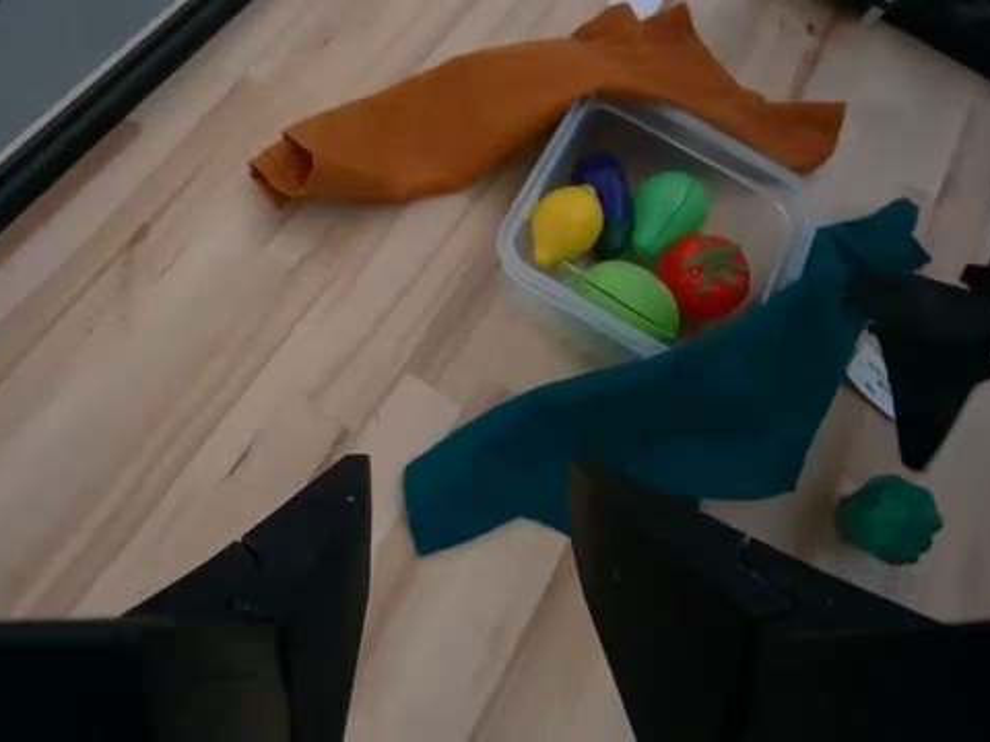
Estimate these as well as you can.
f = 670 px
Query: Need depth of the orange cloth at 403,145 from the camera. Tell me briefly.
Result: The orange cloth at 403,145 has a depth from the camera of 45.9 centimeters.
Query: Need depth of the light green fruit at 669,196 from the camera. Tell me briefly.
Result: The light green fruit at 669,196 has a depth from the camera of 43.5 centimeters.
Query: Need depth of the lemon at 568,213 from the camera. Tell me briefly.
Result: The lemon at 568,213 has a depth from the camera of 42.3 centimeters.
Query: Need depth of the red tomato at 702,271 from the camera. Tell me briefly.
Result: The red tomato at 702,271 has a depth from the camera of 41.5 centimeters.
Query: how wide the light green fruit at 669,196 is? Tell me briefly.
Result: The true width of the light green fruit at 669,196 is 5.2 centimeters.
